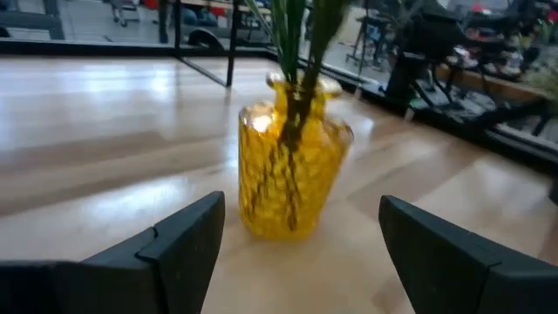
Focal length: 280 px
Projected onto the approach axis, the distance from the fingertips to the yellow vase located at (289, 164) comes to 5.7 centimetres.
